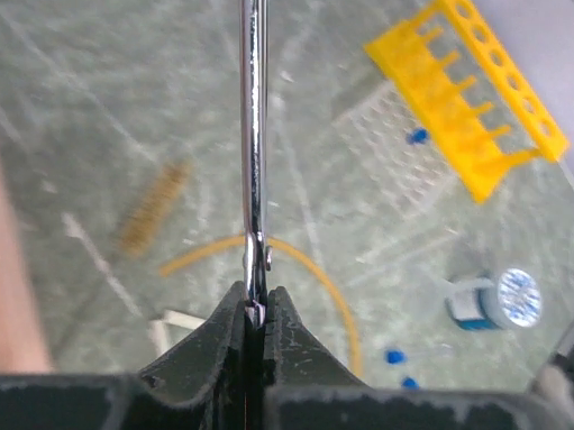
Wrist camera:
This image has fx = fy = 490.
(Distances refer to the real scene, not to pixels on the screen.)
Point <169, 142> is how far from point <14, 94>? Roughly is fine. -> Just about 13 cm.
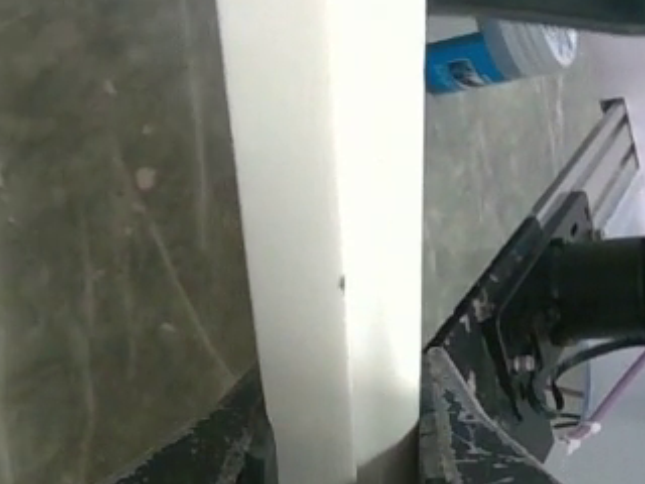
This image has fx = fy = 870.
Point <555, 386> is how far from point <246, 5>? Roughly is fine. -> Just about 48 cm.
